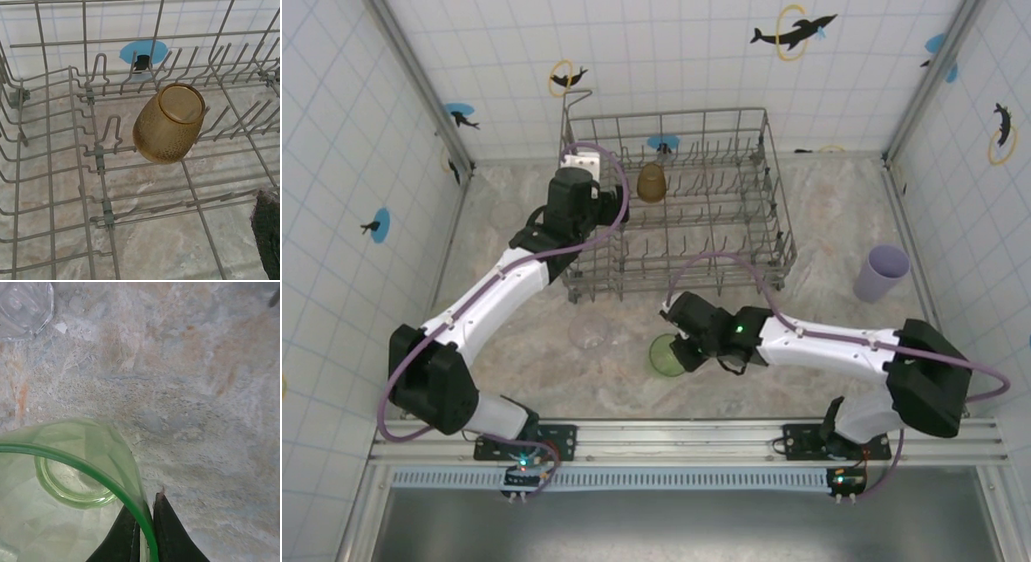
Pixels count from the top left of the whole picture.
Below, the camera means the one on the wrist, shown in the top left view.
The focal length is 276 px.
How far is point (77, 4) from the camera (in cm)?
42.0
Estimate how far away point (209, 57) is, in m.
0.52
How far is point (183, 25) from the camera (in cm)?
47.7
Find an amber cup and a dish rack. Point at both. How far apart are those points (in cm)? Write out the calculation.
Amber cup: pixel (168, 124), depth ≈ 27.9 cm
Dish rack: pixel (46, 154), depth ≈ 39.3 cm
Difference in the image plane ≈ 16.2 cm
Depth difference = 39.3 - 27.9 = 11.4 cm
Straight-line distance = √(difference in the image plane² + depth difference²) = √(16.2² + 11.4²) = 19.8 cm
